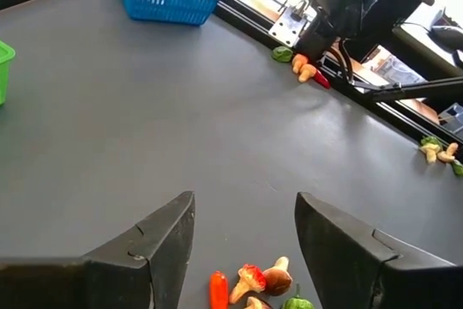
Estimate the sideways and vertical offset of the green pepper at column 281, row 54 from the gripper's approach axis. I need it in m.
Move the gripper 0.099 m to the right and 0.059 m up.
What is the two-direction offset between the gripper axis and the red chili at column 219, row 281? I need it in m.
The in-plane displacement from the gripper axis to the red chili at column 219, row 281 amounts to 0.010 m to the left and 0.116 m down.
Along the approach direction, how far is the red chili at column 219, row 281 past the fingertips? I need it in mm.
80 mm along the approach axis.
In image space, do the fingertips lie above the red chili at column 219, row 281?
Yes.
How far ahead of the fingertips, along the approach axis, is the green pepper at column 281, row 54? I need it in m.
The green pepper at column 281, row 54: 0.423 m.
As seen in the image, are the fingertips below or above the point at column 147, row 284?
The fingertips appear above the point at column 147, row 284 in the image.
